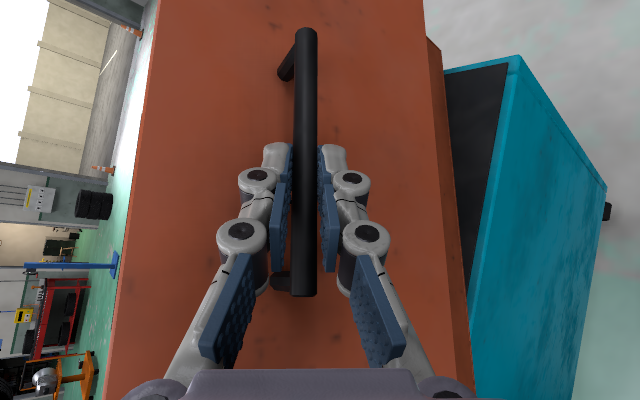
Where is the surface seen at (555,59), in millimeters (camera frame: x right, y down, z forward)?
(877, -523, 1167)

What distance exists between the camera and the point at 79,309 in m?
8.167

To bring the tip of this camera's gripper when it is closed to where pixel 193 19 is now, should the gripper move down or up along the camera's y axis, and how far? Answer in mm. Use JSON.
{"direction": "up", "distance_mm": 89}

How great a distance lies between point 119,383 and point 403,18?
0.298 meters

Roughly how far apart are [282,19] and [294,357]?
0.197m

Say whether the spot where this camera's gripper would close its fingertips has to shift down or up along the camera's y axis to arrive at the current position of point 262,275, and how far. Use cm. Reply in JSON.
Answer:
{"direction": "down", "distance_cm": 3.1}

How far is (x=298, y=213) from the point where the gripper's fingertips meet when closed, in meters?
0.013

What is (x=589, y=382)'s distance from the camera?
0.965 metres

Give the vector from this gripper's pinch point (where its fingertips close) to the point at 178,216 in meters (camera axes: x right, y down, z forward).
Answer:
(-0.058, 0.015, 0.005)

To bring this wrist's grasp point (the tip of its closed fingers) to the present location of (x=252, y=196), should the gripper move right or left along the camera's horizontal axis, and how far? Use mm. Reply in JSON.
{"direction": "left", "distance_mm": 18}

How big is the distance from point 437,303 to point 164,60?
0.218 m

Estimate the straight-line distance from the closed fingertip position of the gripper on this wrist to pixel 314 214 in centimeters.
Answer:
1.4

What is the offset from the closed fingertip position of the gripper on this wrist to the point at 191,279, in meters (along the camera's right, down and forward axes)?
(-0.051, 0.043, 0.002)

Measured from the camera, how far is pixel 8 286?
7234 mm

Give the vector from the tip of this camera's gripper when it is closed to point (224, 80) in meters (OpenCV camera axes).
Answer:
(-0.045, -0.057, 0.030)

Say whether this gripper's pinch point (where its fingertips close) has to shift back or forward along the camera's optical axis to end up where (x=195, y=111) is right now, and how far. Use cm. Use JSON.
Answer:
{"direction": "forward", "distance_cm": 1.9}

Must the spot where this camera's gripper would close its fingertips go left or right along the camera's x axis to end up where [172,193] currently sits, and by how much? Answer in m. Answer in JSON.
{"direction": "left", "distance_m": 0.062}

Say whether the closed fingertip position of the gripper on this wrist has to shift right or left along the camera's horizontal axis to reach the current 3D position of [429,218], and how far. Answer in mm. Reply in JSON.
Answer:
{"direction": "right", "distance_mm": 86}

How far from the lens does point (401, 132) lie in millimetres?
229

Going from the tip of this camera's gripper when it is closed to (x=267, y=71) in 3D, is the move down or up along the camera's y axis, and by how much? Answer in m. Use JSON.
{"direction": "up", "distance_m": 0.068}
